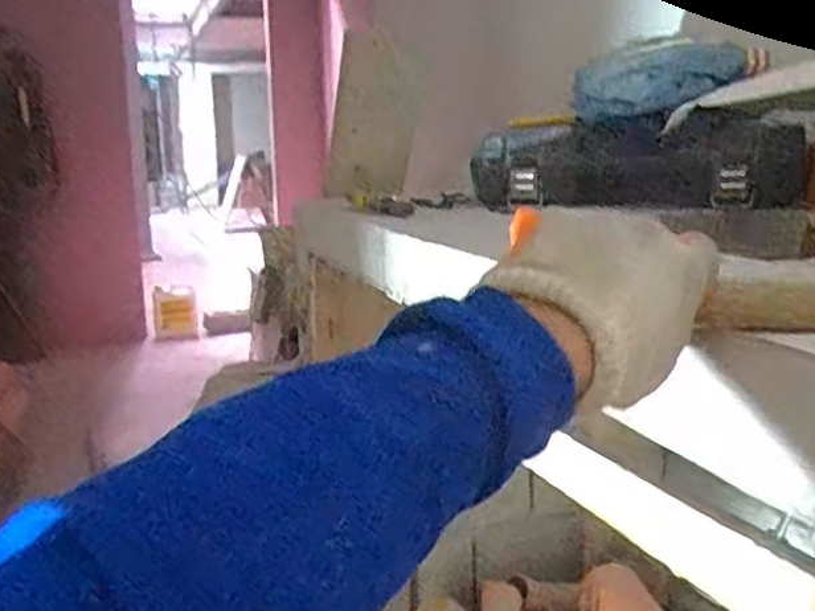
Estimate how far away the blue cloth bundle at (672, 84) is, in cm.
105.7
